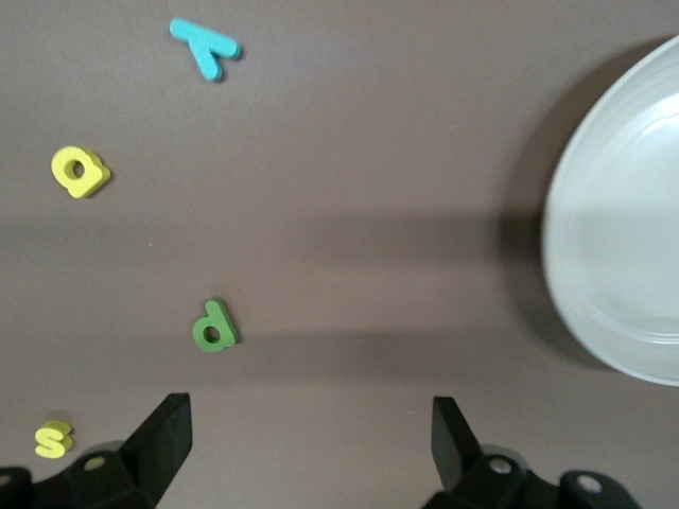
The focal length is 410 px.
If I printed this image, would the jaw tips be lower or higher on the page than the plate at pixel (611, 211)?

lower

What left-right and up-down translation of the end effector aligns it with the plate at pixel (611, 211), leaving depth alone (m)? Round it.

right by 0.16; up by 0.08

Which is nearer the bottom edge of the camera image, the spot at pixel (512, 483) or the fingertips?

the spot at pixel (512, 483)

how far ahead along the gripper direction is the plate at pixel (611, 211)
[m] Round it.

0.07

